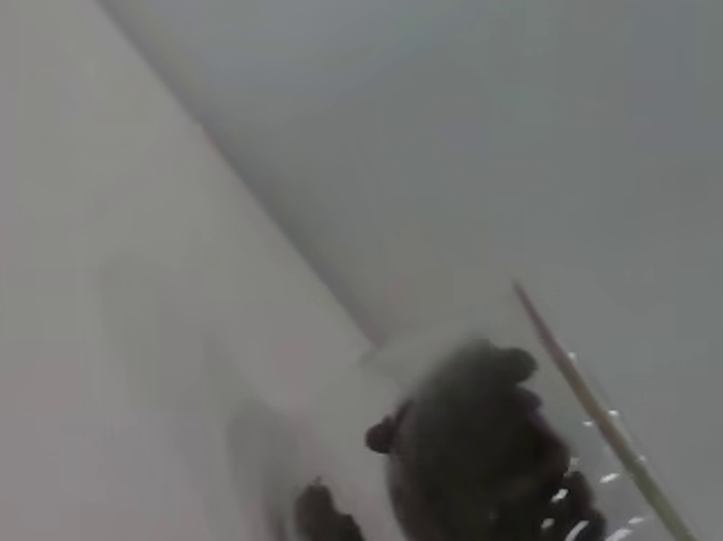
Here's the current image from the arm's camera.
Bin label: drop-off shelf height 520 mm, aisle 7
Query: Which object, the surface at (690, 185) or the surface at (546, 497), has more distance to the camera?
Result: The surface at (690, 185).
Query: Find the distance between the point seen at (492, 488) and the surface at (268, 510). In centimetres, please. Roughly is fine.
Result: Roughly 6 centimeters.
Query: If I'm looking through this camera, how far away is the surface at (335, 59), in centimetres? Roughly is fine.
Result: Roughly 55 centimeters.
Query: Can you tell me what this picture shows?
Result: It shows a dark, lumpy shape and a thin, slanted stick-like object in front of plain pale grey surfaces.
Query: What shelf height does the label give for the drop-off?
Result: The label gives a shelf height of 520 mm.
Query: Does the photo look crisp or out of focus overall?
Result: It looks soft and out of focus.
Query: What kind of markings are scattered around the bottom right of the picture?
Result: There are small, bright white flecks there.
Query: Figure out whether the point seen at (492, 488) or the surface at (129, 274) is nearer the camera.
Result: The point seen at (492, 488).
